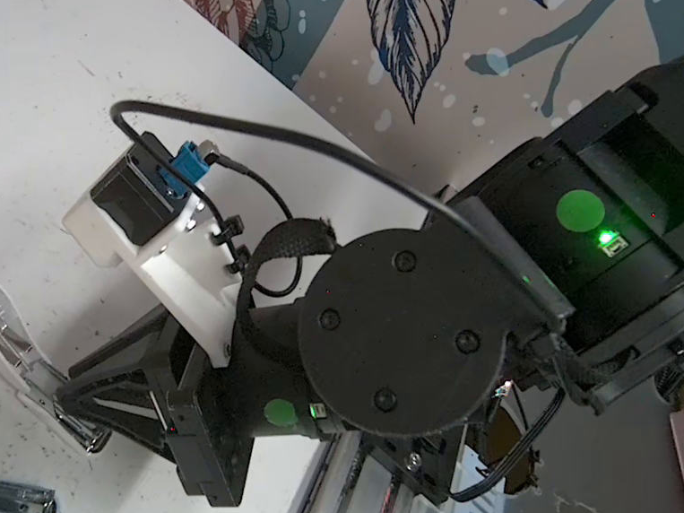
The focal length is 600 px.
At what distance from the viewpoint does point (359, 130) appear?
786 millimetres

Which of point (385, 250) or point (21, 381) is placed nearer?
point (385, 250)

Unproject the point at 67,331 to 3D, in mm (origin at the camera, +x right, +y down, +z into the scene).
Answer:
(-172, 44, 351)

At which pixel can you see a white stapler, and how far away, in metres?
(5, 343), 0.316 metres

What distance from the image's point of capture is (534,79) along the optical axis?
2.310ft

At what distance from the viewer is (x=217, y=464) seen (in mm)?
253

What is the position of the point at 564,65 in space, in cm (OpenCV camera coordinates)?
(20.5, -17.5, 69.0)

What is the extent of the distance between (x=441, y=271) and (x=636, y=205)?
9.6 cm

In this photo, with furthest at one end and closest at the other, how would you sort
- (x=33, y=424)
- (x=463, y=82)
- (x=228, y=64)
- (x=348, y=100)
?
(x=348, y=100), (x=463, y=82), (x=228, y=64), (x=33, y=424)

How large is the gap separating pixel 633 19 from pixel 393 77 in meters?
0.220

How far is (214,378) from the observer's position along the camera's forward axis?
25.9 cm

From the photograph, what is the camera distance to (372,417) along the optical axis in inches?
7.36

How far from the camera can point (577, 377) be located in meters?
0.252

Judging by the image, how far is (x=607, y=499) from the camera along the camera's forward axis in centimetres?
58.0

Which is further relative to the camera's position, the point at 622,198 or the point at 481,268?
the point at 622,198

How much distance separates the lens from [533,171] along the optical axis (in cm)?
25.7

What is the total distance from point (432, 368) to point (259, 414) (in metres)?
0.106

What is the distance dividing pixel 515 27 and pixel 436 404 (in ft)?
1.882
